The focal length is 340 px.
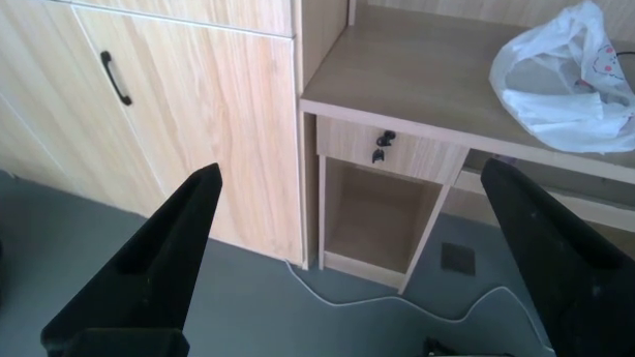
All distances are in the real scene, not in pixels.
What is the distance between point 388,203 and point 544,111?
64.6cm

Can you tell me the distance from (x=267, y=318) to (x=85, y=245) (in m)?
0.680

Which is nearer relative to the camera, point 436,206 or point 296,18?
point 296,18

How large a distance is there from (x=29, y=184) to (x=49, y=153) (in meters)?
0.400

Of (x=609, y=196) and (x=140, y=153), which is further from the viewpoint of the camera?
(x=140, y=153)

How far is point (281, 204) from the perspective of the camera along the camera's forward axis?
0.840 m

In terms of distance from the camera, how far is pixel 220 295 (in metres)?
1.037

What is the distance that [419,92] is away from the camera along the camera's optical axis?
63.0 cm

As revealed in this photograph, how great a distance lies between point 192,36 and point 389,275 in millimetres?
799

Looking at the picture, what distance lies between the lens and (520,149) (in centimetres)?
54.4

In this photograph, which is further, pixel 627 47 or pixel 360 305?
pixel 360 305

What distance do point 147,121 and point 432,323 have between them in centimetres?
93.9

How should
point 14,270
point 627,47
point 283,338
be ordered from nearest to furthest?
point 627,47 < point 283,338 < point 14,270

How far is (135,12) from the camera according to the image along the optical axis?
58.8cm

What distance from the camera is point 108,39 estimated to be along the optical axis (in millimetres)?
647

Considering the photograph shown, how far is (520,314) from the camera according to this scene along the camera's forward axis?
39.60 inches

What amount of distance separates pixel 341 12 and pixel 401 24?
0.517ft

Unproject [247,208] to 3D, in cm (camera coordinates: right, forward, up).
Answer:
(-18.5, 89.8, -8.0)

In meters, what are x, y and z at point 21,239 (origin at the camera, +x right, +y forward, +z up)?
(-1.013, 1.149, -0.209)

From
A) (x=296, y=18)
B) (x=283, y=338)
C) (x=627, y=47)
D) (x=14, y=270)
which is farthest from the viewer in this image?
(x=14, y=270)

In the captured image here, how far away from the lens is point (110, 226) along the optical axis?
1.186 meters

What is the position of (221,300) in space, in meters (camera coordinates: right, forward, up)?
(-0.292, 1.025, -0.373)

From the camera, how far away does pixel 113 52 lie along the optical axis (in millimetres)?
665
